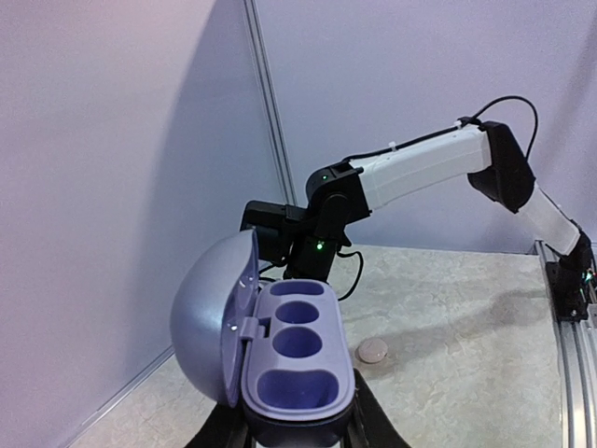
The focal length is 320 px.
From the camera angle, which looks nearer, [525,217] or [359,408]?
[359,408]

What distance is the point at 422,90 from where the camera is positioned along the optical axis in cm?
69.0

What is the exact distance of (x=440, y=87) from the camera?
0.662 m

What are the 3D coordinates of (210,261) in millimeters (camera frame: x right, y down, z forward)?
(-22, 11, 79)

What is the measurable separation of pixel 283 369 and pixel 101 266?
56.1cm

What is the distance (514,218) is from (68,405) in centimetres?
108.0

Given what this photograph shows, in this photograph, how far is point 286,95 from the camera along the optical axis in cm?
88.3

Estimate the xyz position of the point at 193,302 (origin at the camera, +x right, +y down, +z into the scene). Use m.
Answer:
(-0.022, 0.018, 0.064)

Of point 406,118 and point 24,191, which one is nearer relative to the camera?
point 24,191

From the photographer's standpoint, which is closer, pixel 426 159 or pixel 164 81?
pixel 426 159

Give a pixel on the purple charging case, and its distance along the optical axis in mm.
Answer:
(298, 365), 69 mm

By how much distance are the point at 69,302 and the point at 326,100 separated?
77.3 cm

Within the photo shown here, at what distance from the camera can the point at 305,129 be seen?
2.950 feet

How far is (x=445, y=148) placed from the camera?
1.122 feet

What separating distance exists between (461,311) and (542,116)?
486mm

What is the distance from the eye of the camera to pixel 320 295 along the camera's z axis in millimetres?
99

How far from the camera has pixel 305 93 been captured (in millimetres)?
852

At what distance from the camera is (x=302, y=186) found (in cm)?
98.8
